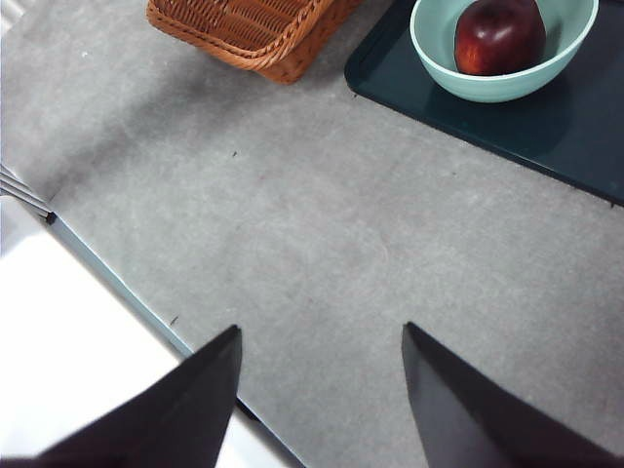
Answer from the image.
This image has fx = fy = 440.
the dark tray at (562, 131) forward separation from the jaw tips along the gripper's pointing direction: 21.3 cm.
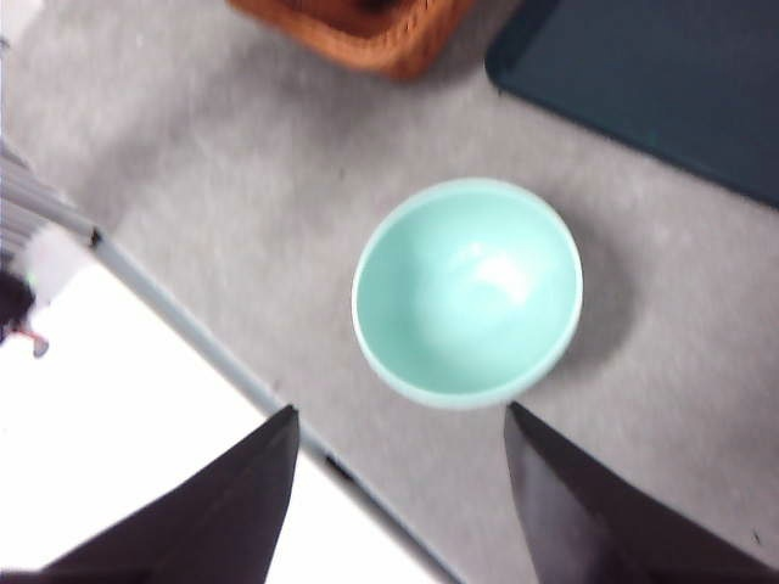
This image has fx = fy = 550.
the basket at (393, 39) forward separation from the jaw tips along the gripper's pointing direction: 26.4 cm.
